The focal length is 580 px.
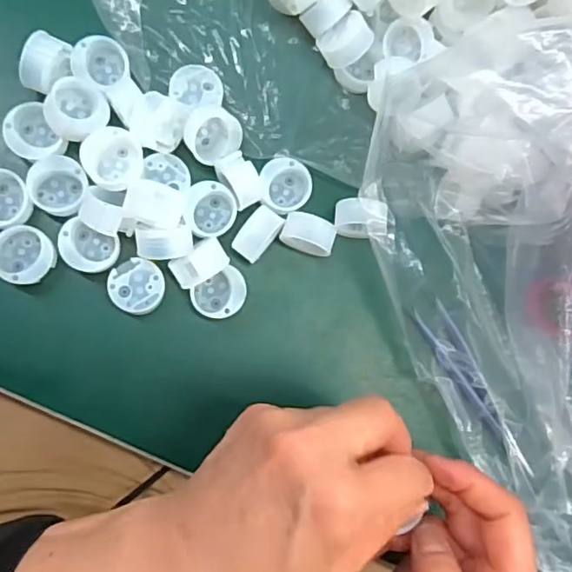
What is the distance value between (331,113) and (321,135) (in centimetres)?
1.4

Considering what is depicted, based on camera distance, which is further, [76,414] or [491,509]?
[76,414]

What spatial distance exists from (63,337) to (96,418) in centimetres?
4.3

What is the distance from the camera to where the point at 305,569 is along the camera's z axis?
197mm

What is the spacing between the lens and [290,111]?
0.305 metres

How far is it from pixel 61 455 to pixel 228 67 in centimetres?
26.5

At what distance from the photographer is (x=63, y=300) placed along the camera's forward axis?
0.921 ft

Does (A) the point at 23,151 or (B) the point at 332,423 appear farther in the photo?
(A) the point at 23,151

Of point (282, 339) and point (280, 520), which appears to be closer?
point (280, 520)

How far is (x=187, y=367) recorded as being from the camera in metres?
0.294

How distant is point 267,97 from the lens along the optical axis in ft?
0.995

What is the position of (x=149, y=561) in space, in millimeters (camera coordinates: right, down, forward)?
(-49, 99, 209)

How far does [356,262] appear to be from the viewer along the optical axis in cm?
31.0

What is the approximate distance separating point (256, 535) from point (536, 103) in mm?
171

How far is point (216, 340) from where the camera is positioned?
0.970 feet

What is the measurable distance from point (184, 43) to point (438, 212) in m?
0.158

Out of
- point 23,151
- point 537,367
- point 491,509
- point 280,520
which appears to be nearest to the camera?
point 280,520

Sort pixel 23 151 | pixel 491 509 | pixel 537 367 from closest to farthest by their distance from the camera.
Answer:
pixel 491 509
pixel 23 151
pixel 537 367

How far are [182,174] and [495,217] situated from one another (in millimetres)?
152

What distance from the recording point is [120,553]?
21.4 centimetres

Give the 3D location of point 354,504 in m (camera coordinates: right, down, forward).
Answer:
(0.023, 0.074, 0.196)

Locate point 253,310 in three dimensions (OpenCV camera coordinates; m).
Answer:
(-0.017, 0.013, 0.297)

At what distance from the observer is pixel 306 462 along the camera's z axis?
19.8 cm
